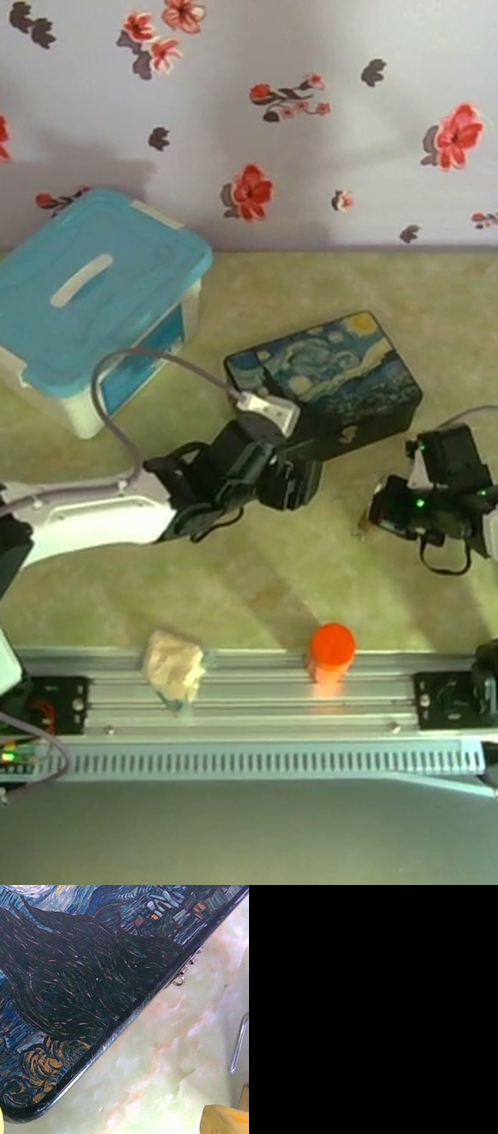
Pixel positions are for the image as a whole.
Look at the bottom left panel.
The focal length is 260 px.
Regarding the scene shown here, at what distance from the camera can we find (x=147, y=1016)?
0.217m

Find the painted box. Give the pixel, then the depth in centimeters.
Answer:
(51,959), 11.6 centimeters

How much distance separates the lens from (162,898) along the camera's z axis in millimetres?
148

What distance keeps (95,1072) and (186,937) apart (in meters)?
0.108

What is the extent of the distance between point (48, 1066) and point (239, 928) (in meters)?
0.266

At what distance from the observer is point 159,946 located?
0.442 feet

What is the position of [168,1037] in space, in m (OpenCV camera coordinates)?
(0.035, 0.023, 0.215)

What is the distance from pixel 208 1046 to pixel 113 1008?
0.132 metres

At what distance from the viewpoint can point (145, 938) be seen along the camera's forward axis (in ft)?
0.442

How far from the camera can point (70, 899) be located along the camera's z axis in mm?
131

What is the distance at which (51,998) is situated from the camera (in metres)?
0.109

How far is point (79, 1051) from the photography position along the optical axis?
0.345ft

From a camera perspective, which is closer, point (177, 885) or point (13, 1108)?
point (13, 1108)

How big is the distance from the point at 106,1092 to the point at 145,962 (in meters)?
0.100

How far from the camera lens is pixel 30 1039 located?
0.100 m

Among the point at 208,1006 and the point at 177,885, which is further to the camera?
the point at 208,1006

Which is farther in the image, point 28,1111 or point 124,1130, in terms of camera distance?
point 124,1130

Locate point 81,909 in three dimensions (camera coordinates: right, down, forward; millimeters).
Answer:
(-21, -50, 131)
